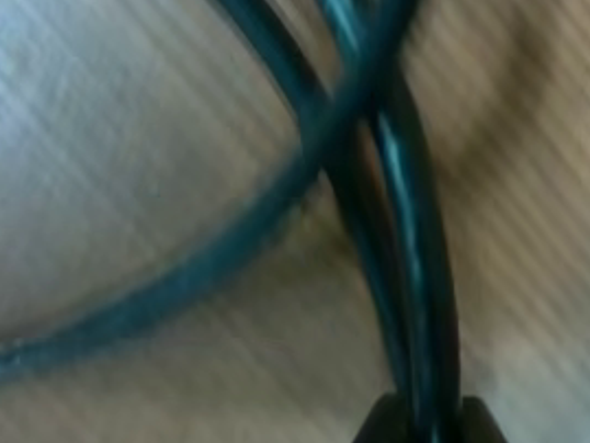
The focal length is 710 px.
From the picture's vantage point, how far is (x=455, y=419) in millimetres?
88

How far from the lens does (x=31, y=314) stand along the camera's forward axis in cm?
11.0

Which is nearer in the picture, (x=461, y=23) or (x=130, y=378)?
(x=461, y=23)

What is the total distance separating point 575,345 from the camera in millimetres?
95

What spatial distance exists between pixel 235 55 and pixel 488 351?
0.05 m

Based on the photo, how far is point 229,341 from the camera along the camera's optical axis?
10.5cm

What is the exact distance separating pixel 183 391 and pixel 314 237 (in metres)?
0.03

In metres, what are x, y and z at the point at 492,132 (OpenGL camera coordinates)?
(0.026, 0.012, -0.090)

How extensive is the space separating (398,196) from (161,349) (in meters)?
0.04

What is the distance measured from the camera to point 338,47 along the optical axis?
0.296 ft

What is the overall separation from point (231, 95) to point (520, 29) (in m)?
0.04

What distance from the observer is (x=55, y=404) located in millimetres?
113

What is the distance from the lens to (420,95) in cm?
9.1

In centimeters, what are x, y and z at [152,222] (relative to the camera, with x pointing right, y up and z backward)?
(-1.9, 0.0, -10.3)

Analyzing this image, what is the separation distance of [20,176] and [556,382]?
0.08m

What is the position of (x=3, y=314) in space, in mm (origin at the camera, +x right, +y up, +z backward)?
(-40, -13, -111)

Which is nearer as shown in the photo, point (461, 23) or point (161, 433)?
point (461, 23)

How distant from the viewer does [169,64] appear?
97mm

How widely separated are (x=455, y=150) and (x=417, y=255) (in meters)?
0.01

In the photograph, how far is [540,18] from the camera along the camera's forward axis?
8.6cm
